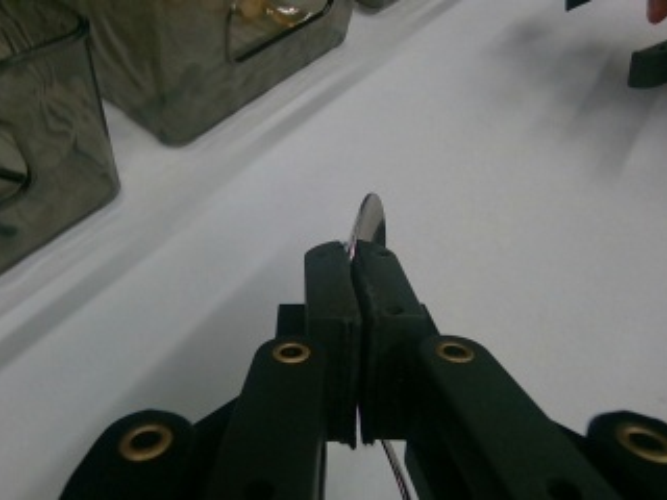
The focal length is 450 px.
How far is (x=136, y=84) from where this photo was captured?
0.193 m

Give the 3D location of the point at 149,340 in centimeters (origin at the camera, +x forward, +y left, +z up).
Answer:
(15.9, 6.7, -3.3)

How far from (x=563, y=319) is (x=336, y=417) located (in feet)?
0.528

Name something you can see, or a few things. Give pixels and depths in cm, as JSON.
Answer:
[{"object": "shiny metal spoon", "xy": [369, 221], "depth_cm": 13.3}]

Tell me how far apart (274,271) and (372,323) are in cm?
11.2

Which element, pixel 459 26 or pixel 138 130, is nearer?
pixel 138 130

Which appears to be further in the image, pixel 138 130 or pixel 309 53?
pixel 309 53

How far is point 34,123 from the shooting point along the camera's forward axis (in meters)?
0.135

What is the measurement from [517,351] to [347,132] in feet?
0.447

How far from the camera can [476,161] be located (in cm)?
25.3

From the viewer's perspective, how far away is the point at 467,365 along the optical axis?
69 mm

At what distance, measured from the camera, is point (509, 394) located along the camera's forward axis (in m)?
0.063

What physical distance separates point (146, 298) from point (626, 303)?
21.4cm

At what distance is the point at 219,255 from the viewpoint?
18.5 centimetres

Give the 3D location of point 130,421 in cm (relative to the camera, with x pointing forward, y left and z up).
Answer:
(5.7, 2.7, -2.2)

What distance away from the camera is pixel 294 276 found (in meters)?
0.188

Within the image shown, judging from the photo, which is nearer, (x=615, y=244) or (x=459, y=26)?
(x=615, y=244)

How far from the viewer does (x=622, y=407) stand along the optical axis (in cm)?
18.8
